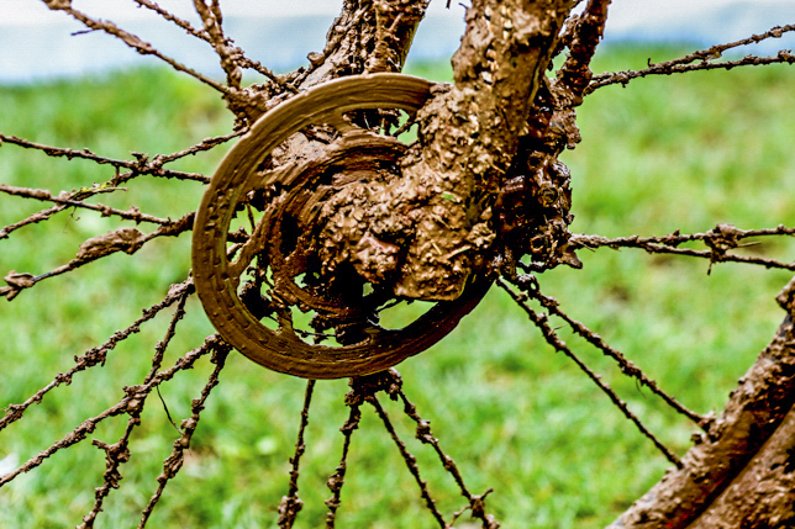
Width-wise, the disc brake rotor located at (287, 239) comes in at 16.9 cm.
The bicycle spoke located at (82, 17) lies at a distance from the disc brake rotor located at (287, 239) of about 17.1 cm.
